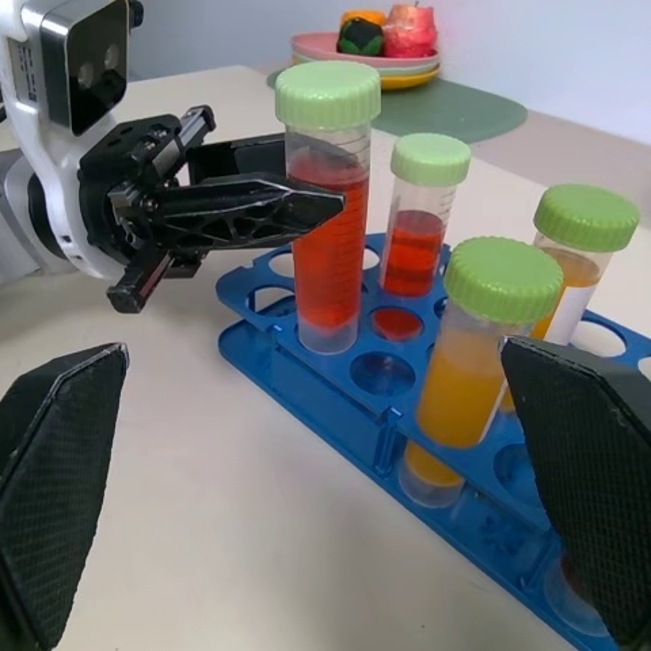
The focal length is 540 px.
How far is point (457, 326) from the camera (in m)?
0.174
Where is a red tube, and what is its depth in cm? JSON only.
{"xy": [327, 231], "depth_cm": 20.1}
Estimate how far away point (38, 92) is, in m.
0.188
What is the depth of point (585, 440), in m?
0.075
